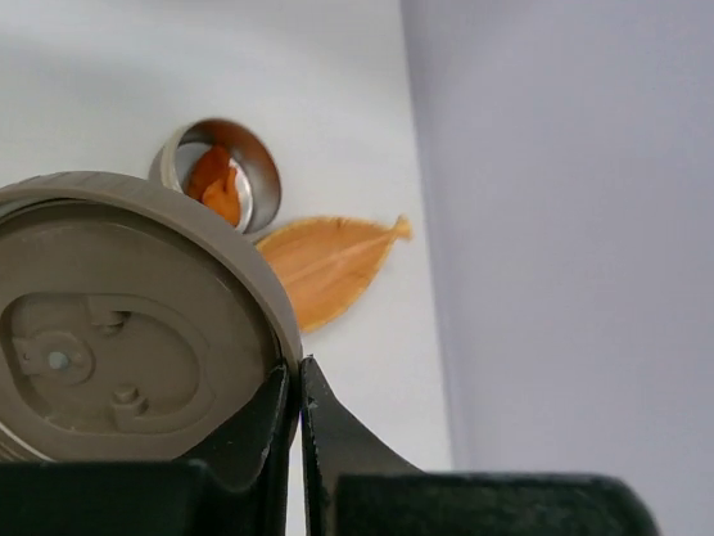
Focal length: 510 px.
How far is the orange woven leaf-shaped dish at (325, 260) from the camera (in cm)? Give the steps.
True span ≈ 8.9 cm
Edge pixels: (324, 217), (362, 291)
Span in the image = √((362 − 324)² + (291 − 217)²) = 83 px
Depth = focal length × true span ÷ span in the image = 510 × 8.9 ÷ 83 = 54.7 cm
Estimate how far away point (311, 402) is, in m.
0.115
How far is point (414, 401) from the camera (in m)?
0.612
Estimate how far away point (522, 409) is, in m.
0.602
